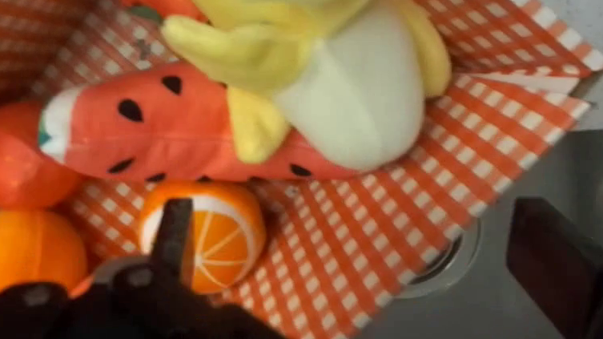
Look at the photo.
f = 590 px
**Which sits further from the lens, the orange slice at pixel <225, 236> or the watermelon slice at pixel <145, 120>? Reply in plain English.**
The orange slice, it's more distant.

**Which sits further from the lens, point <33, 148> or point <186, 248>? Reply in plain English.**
Point <33, 148>, it's more distant.

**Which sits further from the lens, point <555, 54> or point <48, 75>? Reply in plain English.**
Point <48, 75>, it's more distant.

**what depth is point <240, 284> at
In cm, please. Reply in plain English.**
That's 26.9 centimetres.

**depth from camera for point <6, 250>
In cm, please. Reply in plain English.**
Close to 24.3 centimetres.

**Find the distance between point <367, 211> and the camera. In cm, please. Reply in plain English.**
The camera is 23.8 centimetres from point <367, 211>.

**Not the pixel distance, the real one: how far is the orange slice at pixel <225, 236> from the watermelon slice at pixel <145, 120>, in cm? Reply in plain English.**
roughly 6.4 centimetres

